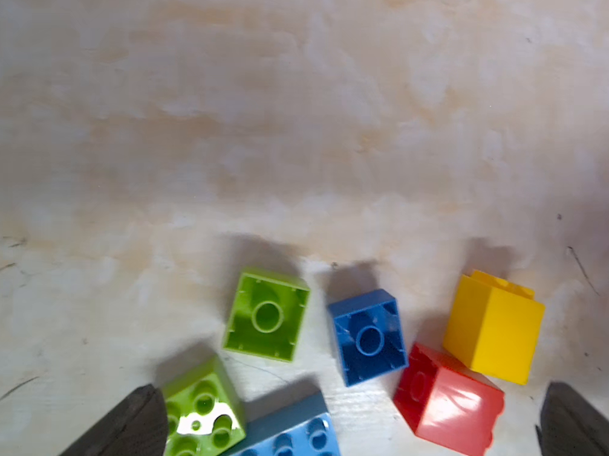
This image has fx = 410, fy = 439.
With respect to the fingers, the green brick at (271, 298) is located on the left.
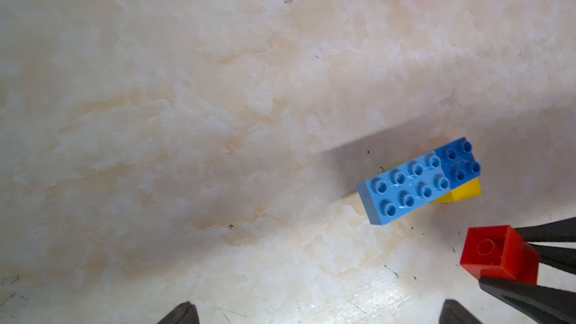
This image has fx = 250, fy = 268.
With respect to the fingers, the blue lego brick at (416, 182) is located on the right.
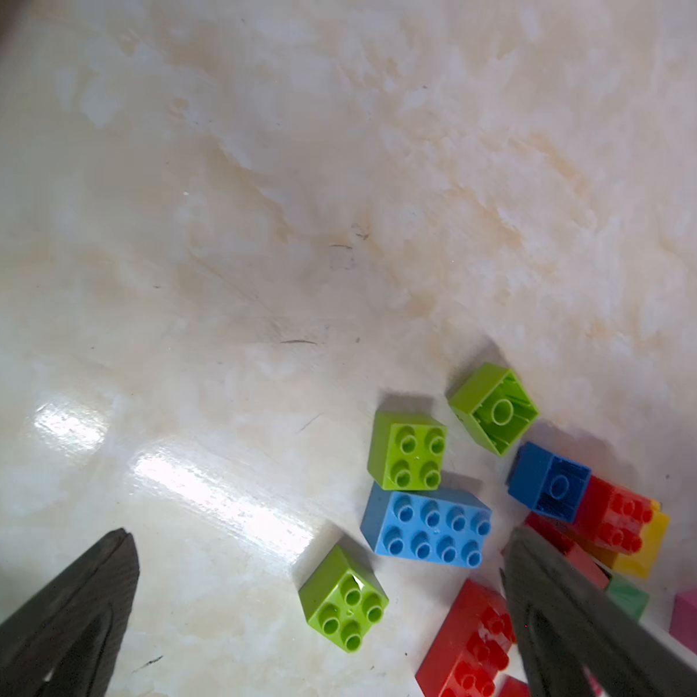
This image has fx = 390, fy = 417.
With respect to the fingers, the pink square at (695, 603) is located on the right.
